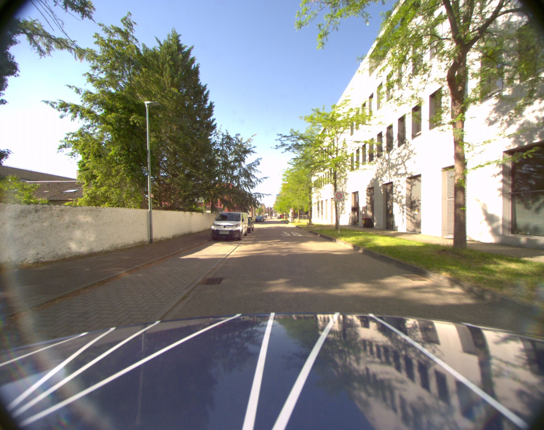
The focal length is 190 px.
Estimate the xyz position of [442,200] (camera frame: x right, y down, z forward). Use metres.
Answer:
(10.30, -1.03, 11.61)

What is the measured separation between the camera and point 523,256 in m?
6.80

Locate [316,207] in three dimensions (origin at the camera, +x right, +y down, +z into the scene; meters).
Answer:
(9.76, -2.20, 42.98)

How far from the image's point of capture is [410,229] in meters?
14.6

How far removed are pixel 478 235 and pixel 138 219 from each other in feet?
54.8

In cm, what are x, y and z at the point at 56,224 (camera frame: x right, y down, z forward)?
(-668, 24, 589)

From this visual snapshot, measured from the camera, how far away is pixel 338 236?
13.2 metres

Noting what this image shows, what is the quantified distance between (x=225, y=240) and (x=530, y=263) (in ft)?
44.1

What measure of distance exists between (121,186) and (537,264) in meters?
19.5

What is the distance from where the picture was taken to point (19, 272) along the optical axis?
5059 millimetres

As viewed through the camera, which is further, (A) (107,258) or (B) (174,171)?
(B) (174,171)

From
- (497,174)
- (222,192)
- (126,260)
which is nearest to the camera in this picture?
(126,260)

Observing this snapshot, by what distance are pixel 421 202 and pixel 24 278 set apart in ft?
62.6

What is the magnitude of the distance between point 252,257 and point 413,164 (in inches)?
541

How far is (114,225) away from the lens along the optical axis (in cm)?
773

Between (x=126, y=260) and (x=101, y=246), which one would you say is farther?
(x=101, y=246)

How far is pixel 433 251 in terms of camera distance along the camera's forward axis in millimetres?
7201

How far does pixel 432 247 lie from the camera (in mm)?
8777

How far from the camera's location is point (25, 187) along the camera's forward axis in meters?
7.16

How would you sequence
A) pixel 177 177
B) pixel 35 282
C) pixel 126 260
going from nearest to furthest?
pixel 35 282
pixel 126 260
pixel 177 177

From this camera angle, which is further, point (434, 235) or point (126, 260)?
point (434, 235)

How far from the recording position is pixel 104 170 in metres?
10.7

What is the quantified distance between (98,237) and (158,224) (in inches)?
141
